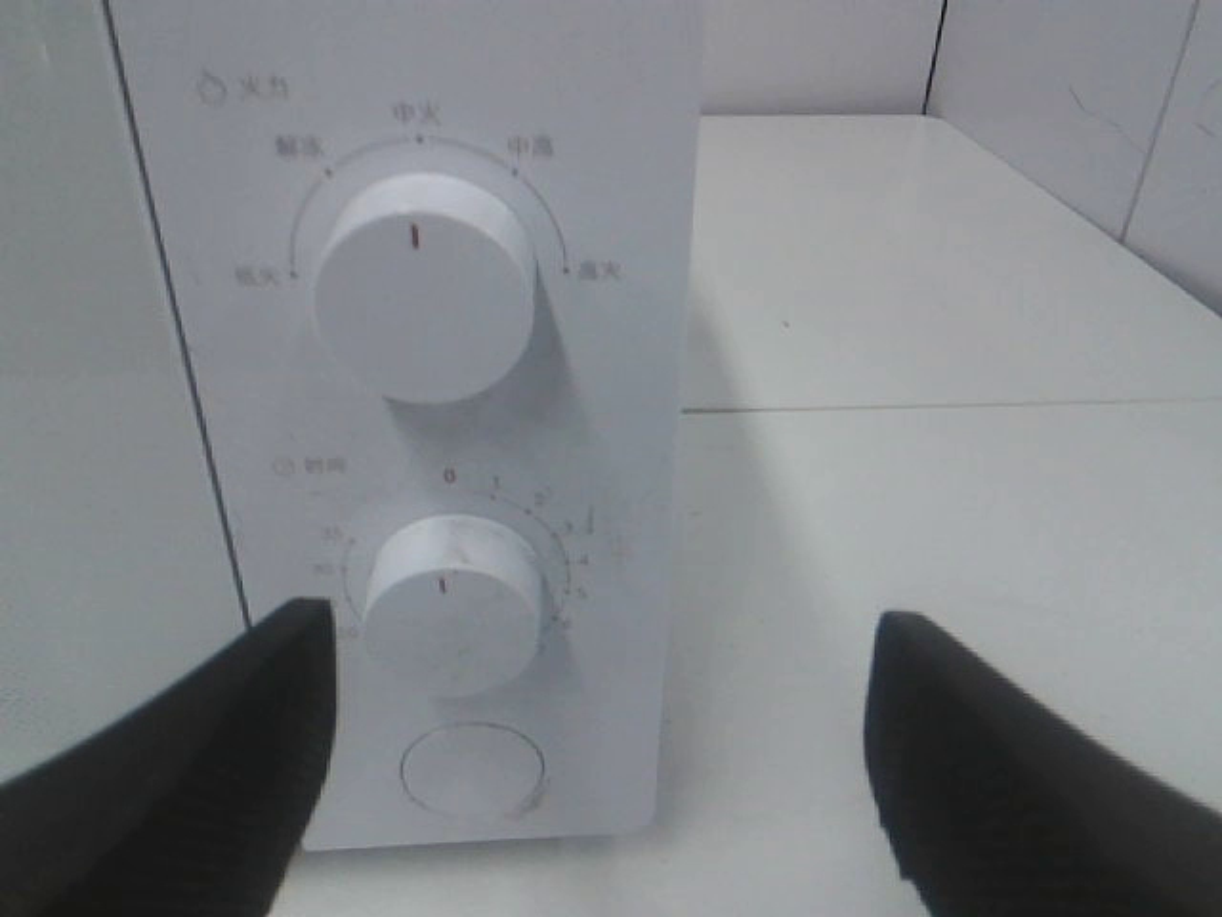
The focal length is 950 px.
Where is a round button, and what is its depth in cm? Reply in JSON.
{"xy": [472, 768], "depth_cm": 23.9}
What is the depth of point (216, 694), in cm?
8.9
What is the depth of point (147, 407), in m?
0.183
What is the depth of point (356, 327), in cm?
16.0
